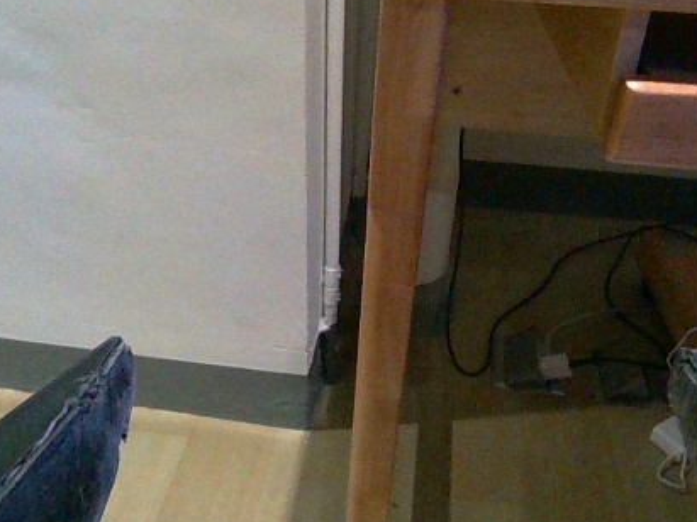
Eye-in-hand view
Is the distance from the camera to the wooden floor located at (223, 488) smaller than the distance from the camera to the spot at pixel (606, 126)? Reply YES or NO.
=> NO
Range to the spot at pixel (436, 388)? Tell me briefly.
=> Roughly 110.6 cm from the viewpoint.
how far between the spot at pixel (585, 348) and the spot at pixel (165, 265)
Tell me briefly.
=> I'd say 73.7 cm.
